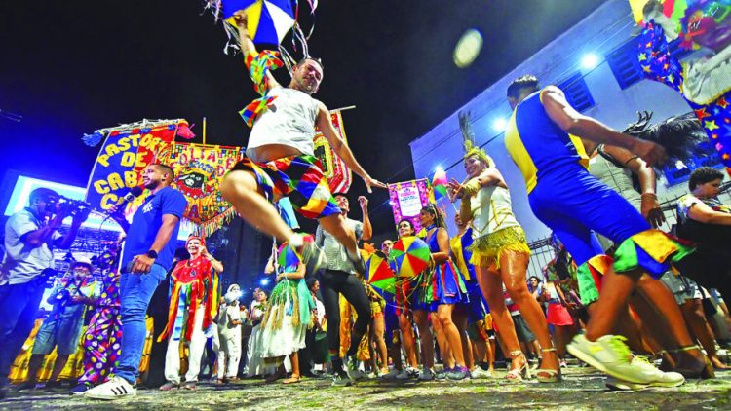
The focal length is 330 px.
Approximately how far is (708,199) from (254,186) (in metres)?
3.44

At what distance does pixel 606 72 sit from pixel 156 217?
651 inches

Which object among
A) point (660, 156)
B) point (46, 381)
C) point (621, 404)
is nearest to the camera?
point (621, 404)

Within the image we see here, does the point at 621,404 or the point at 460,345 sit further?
the point at 460,345

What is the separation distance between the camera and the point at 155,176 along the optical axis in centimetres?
343

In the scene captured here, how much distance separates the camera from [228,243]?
840 inches

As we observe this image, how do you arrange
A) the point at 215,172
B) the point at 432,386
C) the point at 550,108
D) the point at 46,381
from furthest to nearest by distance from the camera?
the point at 215,172, the point at 46,381, the point at 432,386, the point at 550,108

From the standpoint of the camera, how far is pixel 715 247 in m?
2.29

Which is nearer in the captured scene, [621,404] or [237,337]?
[621,404]

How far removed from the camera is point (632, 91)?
487 inches

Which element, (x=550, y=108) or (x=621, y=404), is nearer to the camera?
(x=621, y=404)

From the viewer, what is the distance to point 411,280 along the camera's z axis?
4.11m

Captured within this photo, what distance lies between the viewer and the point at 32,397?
10.9ft

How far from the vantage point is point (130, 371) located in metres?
2.65

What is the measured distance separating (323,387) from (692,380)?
9.00 feet

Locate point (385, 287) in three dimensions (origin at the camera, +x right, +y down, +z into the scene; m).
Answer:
(0.23, 0.97, 3.83)

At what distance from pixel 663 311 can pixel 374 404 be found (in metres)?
1.65

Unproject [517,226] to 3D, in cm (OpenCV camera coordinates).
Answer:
(131, 18, 283)

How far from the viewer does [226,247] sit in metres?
21.2

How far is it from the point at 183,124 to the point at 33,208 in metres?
4.02

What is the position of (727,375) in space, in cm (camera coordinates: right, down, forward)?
(226, 106, 204)

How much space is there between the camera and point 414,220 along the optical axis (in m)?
12.8

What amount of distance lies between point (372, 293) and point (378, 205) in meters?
17.2
